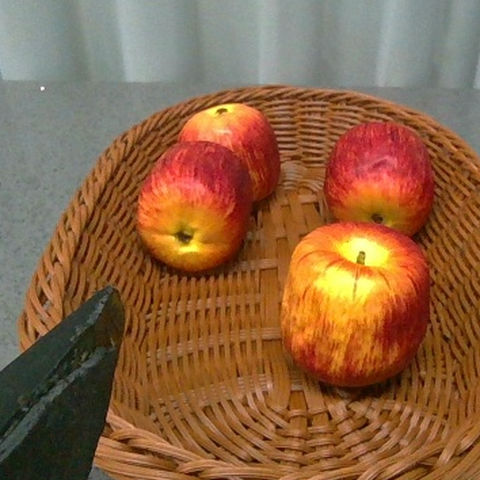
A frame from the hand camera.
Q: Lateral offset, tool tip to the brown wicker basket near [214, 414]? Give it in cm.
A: Left by 4.3 cm.
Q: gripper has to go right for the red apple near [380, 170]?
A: Yes.
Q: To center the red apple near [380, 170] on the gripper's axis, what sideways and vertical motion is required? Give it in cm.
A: Right by 4.3 cm, down by 8.3 cm.
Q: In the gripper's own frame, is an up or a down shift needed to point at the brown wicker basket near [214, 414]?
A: Down.
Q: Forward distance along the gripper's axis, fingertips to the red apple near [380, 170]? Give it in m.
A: 0.200 m.
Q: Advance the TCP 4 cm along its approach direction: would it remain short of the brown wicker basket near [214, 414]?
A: Yes.
